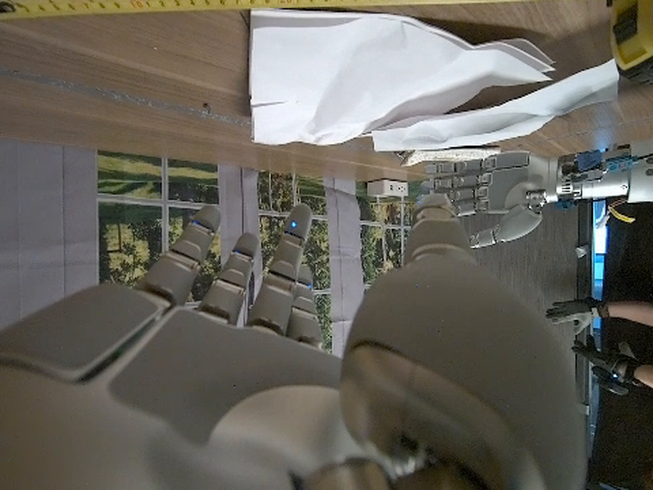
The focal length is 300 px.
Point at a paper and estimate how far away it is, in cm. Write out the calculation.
Location: (354, 72)
Edge pixels: (250, 77), (547, 77)
Span in pixels = 547 - 250 = 297 px
Real span ≈ 28.1 cm
Depth = focal length × real span / span in pixels = 300 × 28.1 / 297 = 28.4 cm
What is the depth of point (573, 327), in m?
1.676
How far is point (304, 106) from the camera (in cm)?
36.6
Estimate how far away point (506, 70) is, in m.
0.291
